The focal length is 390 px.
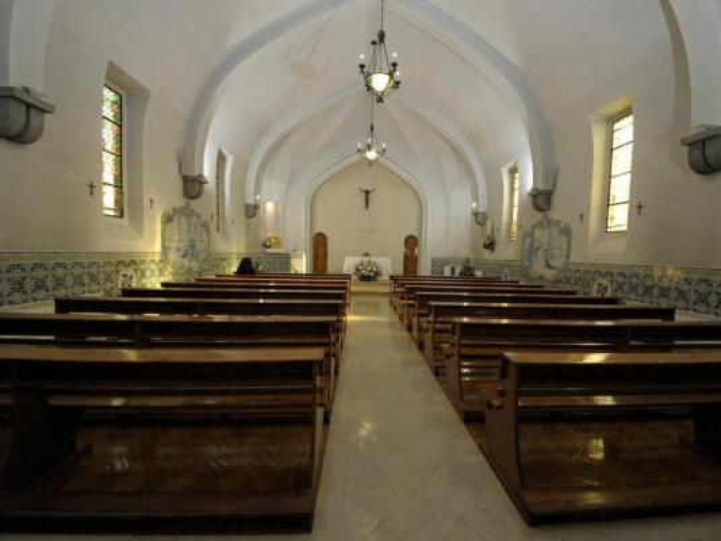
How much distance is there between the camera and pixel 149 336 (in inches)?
118

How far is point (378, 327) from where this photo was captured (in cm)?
664

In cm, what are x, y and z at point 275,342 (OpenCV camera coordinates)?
(-66, 56, 306)

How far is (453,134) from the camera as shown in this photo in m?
11.7

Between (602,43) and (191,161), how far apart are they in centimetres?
742

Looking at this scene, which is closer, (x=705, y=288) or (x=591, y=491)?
(x=591, y=491)

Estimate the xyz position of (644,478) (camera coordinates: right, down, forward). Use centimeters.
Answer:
(165, 121, 220)

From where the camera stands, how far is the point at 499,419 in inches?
89.8

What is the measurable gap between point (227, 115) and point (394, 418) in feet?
28.3

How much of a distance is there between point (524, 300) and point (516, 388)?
356cm

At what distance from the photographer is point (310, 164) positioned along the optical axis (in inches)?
600

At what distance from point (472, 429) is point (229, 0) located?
24.8 feet

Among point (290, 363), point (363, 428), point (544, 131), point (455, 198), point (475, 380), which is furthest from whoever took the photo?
point (455, 198)

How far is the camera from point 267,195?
14321 mm

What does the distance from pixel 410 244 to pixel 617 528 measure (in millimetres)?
15130

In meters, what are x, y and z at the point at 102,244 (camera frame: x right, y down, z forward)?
(-3.52, -0.36, 5.50)

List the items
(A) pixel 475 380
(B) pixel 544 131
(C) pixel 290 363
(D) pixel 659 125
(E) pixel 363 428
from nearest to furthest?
(C) pixel 290 363 < (E) pixel 363 428 < (A) pixel 475 380 < (D) pixel 659 125 < (B) pixel 544 131

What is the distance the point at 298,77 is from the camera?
9.82m

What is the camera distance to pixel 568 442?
8.57 ft

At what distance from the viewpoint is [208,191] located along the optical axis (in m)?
9.20

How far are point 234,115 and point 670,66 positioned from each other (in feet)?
28.0

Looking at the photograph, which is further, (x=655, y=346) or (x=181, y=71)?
(x=181, y=71)

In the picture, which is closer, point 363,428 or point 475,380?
point 363,428
